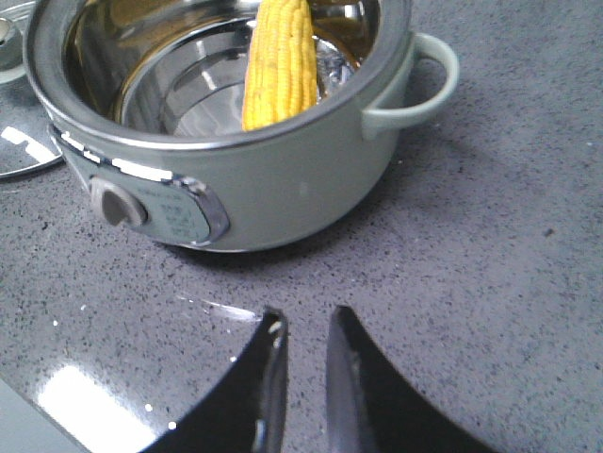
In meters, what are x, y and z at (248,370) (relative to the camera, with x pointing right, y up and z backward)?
(-0.011, -0.028, -0.086)

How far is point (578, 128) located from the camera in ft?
1.291

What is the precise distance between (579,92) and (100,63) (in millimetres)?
401

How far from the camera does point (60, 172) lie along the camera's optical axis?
401 millimetres

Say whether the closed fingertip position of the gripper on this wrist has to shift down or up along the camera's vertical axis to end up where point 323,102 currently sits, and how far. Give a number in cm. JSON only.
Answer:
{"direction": "up", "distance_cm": 9.2}

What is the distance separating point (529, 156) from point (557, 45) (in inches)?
5.70

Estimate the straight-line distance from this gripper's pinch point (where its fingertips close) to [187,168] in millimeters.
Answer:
153

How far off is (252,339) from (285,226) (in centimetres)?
20.2

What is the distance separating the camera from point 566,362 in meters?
0.294

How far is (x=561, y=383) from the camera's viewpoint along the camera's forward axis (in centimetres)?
28.8

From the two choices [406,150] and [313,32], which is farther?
[406,150]

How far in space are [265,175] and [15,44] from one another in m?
0.321

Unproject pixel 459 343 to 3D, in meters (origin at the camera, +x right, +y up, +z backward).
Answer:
(0.101, -0.083, -0.304)

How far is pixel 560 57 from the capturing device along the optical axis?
440mm

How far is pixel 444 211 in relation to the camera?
357 mm

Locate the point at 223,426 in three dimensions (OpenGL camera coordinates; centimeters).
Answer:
(-1.2, -3.1, -6.9)

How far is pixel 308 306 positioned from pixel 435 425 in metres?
0.259

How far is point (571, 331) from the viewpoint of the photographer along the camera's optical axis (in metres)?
0.305

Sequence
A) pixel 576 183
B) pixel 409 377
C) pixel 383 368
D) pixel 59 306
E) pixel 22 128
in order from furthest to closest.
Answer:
pixel 22 128
pixel 576 183
pixel 59 306
pixel 409 377
pixel 383 368

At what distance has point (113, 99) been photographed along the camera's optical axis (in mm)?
347

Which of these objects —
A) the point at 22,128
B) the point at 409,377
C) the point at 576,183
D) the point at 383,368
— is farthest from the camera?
the point at 22,128

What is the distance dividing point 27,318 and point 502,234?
1.152 feet

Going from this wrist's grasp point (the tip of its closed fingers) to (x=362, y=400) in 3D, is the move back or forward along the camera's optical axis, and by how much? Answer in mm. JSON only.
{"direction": "back", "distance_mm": 42}

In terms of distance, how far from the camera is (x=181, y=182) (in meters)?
0.251

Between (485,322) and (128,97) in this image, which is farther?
(128,97)

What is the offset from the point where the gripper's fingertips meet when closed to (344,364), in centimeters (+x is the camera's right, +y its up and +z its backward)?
(0.7, 0.4, 3.0)

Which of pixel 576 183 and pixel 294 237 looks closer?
pixel 294 237
